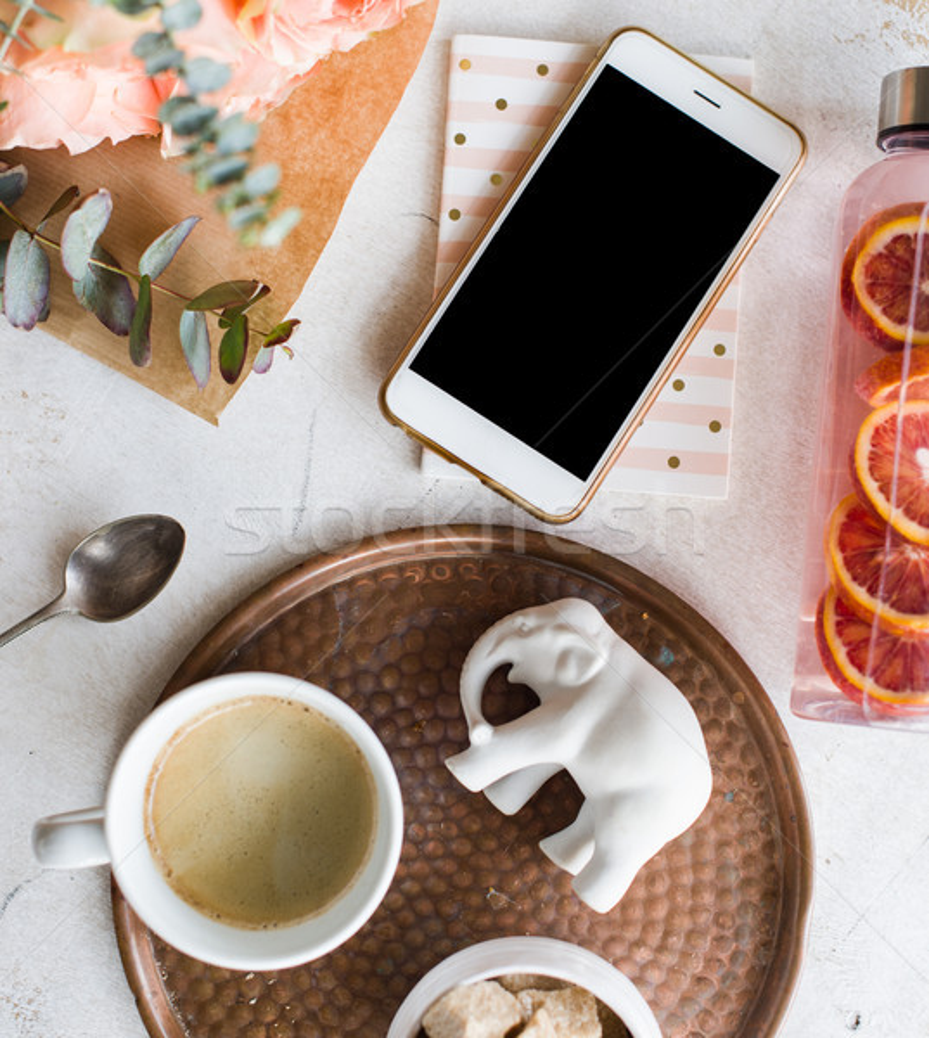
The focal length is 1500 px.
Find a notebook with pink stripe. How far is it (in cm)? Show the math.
Position in the image: (471, 192)
Endpoints: (464, 37), (713, 497)
Size in the image = sqrt((713 - 464)**2 + (497 - 37)**2) = 523 px
Physical size ~ 16.8 cm
Depth = focal length * physical size / size in the image = 1500 * 16.8 / 523 = 48.2 cm
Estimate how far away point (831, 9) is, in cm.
48.6
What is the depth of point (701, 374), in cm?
48.1
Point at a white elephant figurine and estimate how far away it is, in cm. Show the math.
Position in the image: (587, 741)
Endpoints: (514, 613), (653, 855)
Size in the image = sqrt((653 - 514)**2 + (855 - 613)**2) = 279 px
Physical size ~ 8.3 cm
Depth = focal length * physical size / size in the image = 1500 * 8.3 / 279 = 44.6 cm
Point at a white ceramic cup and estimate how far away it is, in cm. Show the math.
Position in the image: (144, 871)
Endpoints: (37, 822), (400, 846)
Size in the image = sqrt((400 - 37)**2 + (846 - 822)**2) = 364 px
Physical size ~ 10.5 cm
Depth = focal length * physical size / size in the image = 1500 * 10.5 / 364 = 43.3 cm
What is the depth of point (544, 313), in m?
0.47
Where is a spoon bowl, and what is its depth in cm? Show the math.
Position in the image: (123, 566)
Endpoints: (71, 604), (179, 525)
Size in the image = sqrt((179 - 71)**2 + (604 - 525)**2) = 134 px
Physical size ~ 4.2 cm
Depth = focal length * physical size / size in the image = 1500 * 4.2 / 134 = 47.0 cm
